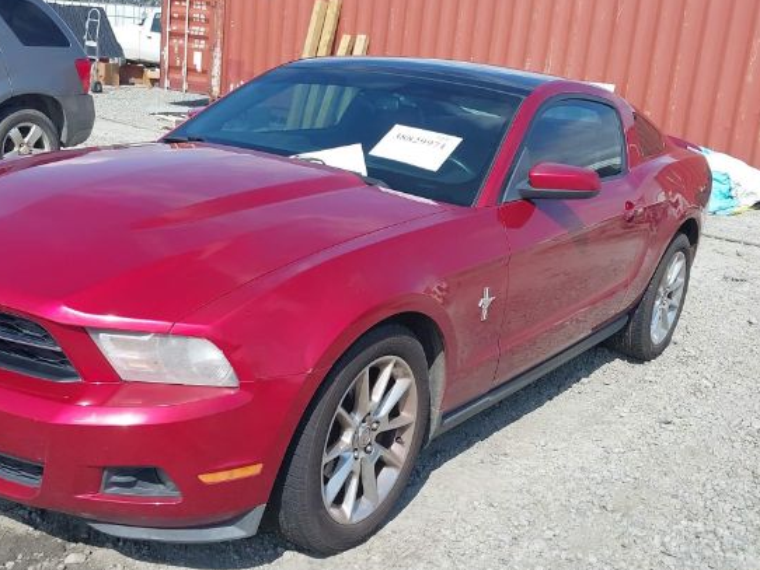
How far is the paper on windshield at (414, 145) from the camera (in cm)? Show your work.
Edge pixels: (368, 154), (461, 139)
Real span ≈ 37.6 cm
Apparent span = √((461 - 368)² + (154 - 139)²) = 94 px
Focal length ≈ 960 px
Distance from the camera = focal length × real span / apparent span = 960 × 37.6 / 94 = 384.0 cm
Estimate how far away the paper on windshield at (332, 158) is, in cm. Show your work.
Edge pixels: (295, 155), (367, 174)
Real span ≈ 30.0 cm
Apparent span = √((367 - 295)² + (174 - 155)²) = 74 px
Distance from the camera = focal length × real span / apparent span = 960 × 30.0 / 74 = 389.2 cm
